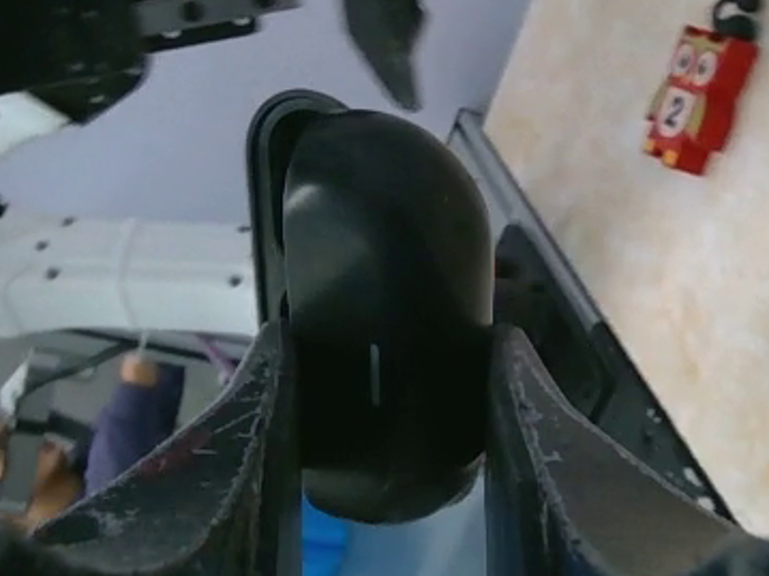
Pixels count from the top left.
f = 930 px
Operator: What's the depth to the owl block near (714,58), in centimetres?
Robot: About 45 centimetres
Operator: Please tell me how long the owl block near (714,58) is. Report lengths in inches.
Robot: About 3 inches
